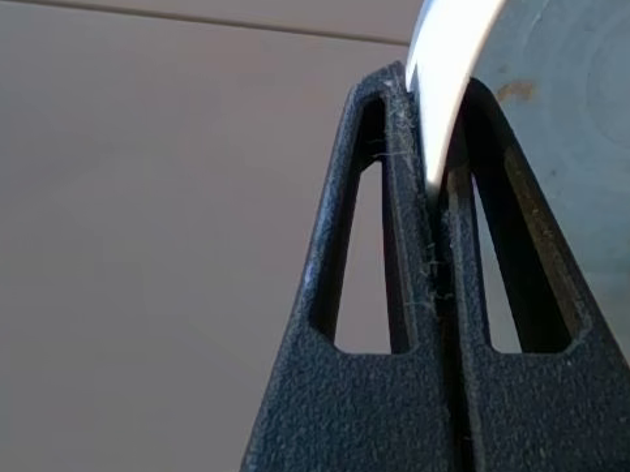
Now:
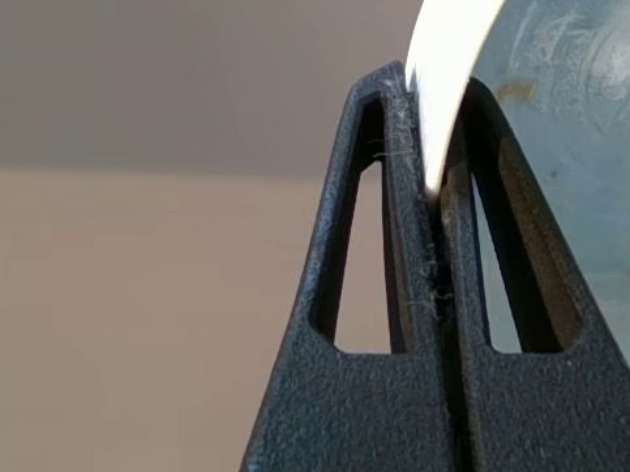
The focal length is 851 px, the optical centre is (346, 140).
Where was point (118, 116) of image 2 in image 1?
[203, 419]
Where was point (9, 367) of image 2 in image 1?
out of view
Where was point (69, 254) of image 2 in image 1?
out of view
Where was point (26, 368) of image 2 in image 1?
out of view
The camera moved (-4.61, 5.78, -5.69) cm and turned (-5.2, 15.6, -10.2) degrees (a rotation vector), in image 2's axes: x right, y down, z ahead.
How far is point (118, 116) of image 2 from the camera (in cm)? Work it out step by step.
Match in image 1: (203, 419)
Lens distortion: small
Without the rotation = (203, 419) rotated by (5.2, -15.6, 10.2) degrees = (-91, 305)
Shift in x = -91 - 118 = -209 px
Pixels from centre = -91 - 346 = -437 px
Depth = (focal length * move right - pixels from centre * move ahead) / shift = (851 * (-4.61) - (-437) * (-5.69)) / (-209) = (-3923.11 - 2486.53) / (-209) = -6409.64 / (-209) = 30.7 cm
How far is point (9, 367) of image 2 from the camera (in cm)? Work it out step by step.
Match in image 1: out of view, so can't triangulate
Estimated depth ≈ 23.8 cm
